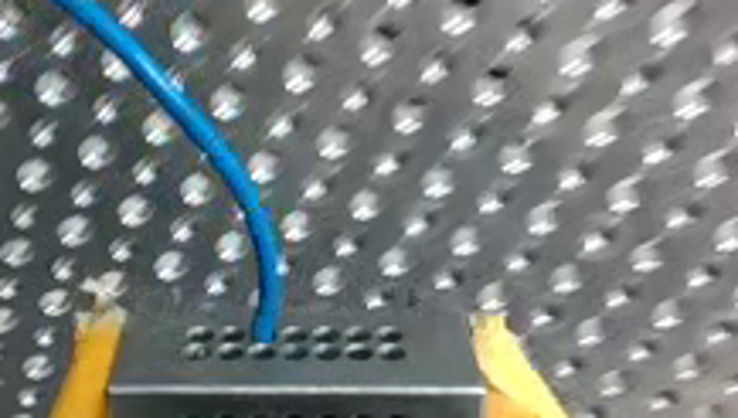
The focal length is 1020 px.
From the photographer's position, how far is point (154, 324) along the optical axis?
117mm

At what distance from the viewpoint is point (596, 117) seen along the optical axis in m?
0.246

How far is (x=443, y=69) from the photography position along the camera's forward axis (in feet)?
0.797

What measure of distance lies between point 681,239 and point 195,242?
126mm

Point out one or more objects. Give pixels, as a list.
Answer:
- blue cable [113,42]

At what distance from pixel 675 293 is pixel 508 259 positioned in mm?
43

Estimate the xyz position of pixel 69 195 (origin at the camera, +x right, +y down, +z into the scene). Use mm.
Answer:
(-81, -4, 270)

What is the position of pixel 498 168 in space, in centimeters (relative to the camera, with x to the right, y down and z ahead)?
(3.2, -1.0, 25.6)

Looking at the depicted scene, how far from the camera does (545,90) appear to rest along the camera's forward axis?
9.52 inches

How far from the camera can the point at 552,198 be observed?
0.260 m

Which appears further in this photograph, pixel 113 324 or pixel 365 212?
pixel 365 212

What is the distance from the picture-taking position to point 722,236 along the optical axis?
263mm

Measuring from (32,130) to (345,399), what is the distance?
0.178 metres

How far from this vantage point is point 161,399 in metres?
0.107

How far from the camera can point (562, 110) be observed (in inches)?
9.67

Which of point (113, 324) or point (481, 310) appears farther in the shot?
point (481, 310)

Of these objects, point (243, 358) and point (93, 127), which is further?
point (93, 127)

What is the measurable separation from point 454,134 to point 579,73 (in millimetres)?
33
